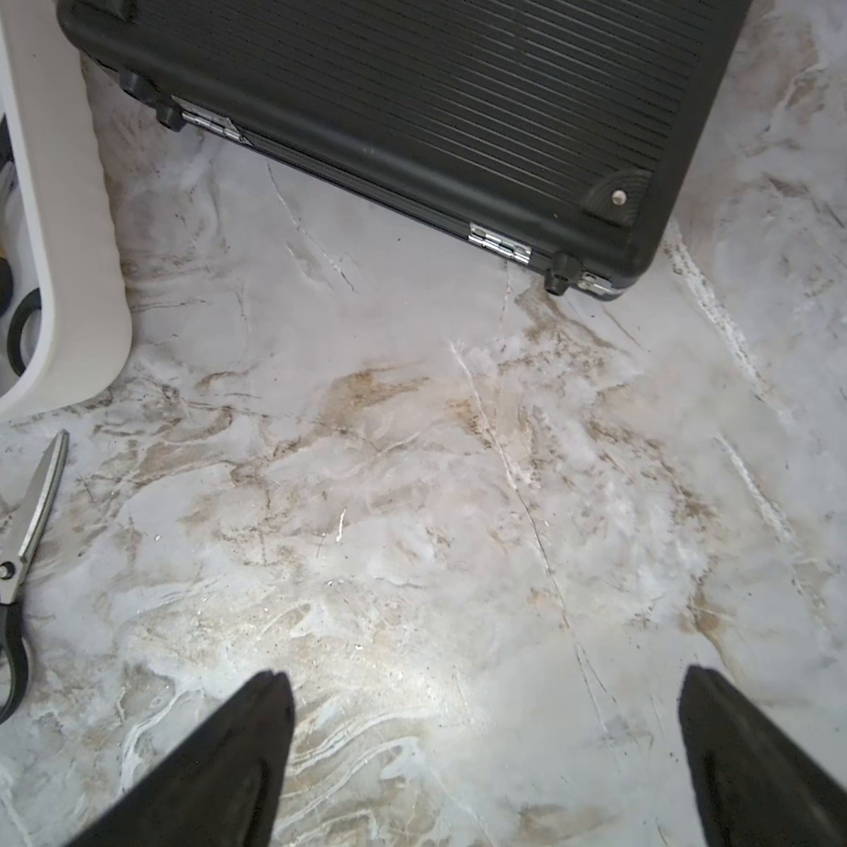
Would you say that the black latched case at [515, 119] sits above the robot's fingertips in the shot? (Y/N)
Y
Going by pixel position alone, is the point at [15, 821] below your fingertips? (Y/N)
Y
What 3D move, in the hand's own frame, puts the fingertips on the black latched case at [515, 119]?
1.0 centimeters to the right, then 10.6 centimeters up, then 18.2 centimeters forward
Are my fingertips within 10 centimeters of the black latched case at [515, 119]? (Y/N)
N
